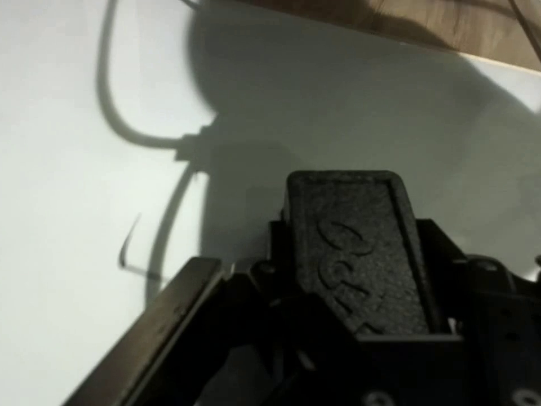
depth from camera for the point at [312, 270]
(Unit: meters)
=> I'd say 0.136 m.
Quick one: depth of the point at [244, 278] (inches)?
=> Depth: 4.9 in.
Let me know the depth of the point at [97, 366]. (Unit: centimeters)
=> The depth is 8.4 cm.
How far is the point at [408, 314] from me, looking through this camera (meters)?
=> 0.127 m.
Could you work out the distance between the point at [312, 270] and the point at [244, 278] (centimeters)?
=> ~2.4 cm
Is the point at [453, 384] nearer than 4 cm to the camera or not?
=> no
